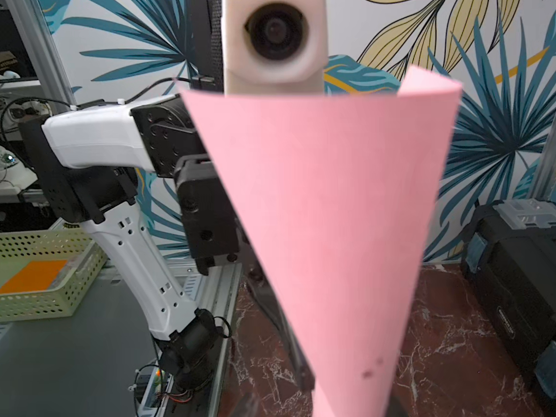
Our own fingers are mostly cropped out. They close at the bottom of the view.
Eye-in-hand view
In the end effector's own frame, reaching the paper near 330,166 takes a move of 0 inches right, 3 inches up and 1 inch back.
